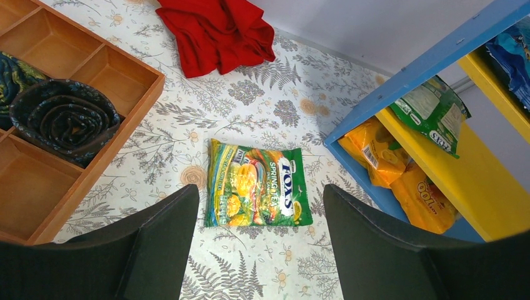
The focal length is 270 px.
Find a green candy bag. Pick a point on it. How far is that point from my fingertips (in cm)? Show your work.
Where the fingertips would meet: at (262, 186), depth ≈ 14.9 cm
Green candy bag: at (257, 190), depth ≈ 41.3 cm
Forward = object depth - fingertip depth = 41.3 - 14.9 = 26.4 cm
Right of the fingertips ≈ -1.1 cm
Down from the fingertips ≈ 4.0 cm
Total distance = √(forward² + right² + down²) = √(26.4² + (-1.1)² + 4.0²) = 26.7 cm
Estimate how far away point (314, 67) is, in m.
0.625
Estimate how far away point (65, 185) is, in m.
0.325
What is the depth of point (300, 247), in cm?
43.4
